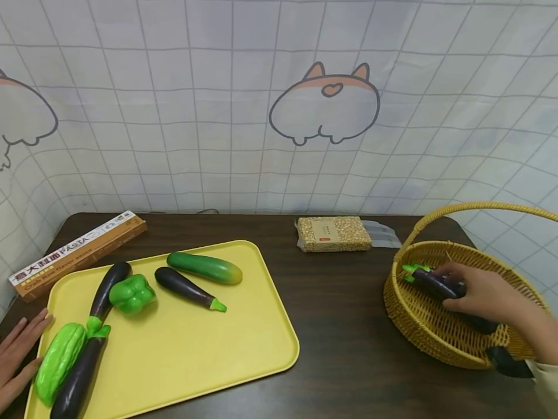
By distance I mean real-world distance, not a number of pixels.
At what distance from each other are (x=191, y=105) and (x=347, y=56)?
11.29 inches

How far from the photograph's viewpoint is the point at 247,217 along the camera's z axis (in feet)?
2.581

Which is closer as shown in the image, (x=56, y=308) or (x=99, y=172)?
(x=56, y=308)

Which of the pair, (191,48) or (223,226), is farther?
(223,226)

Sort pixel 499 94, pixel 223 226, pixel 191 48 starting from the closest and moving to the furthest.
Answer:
pixel 191 48, pixel 499 94, pixel 223 226

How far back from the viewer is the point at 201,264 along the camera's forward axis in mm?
599

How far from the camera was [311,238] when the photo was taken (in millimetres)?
671

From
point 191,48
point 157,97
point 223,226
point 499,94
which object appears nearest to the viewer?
point 191,48

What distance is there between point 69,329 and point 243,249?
1.183 feet

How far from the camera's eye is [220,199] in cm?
75.0

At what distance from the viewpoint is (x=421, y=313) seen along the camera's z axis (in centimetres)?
59.5

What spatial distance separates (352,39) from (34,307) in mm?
786

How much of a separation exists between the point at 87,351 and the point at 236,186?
470 mm

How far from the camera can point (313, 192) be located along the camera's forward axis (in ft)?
2.455

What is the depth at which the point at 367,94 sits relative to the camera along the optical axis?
55.3cm

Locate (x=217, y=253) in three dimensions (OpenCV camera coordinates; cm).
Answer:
(-13.6, 10.8, 62.8)

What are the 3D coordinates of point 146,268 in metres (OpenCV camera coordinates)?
(-0.282, 0.138, 0.585)

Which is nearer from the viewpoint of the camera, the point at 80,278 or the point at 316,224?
the point at 80,278

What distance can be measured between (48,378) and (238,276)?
1.143ft

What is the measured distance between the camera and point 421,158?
680mm

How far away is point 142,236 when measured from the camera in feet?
2.228

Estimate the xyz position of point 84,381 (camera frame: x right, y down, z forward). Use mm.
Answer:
(-299, 295, 414)

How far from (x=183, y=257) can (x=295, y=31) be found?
504mm
